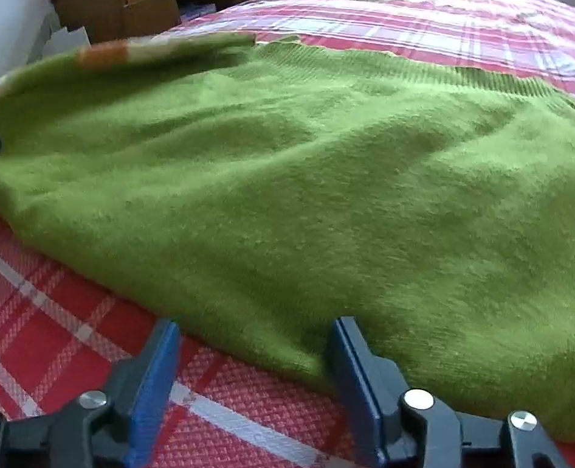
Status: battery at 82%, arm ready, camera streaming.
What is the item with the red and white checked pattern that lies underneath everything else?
A plaid cloth
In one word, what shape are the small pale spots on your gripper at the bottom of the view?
Round
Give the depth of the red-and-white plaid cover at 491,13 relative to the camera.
48cm
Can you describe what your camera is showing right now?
A large piece of green knitted fabric, possibly a garment, is spread over a red-and-white plaid cloth. Dark gripper fingers with small pale round parts reach in from the bottom of the view, and there are some blurry dark and grey things in the top left corner.
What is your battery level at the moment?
82%
